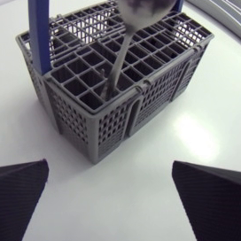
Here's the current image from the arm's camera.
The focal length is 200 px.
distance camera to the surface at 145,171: 25 centimetres
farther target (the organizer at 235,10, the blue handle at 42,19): The organizer
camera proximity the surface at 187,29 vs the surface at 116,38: The surface at 116,38
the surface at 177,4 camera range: 25 centimetres
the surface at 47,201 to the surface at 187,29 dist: 28 centimetres
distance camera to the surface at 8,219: 6 centimetres
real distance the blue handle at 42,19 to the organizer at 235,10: 64 centimetres
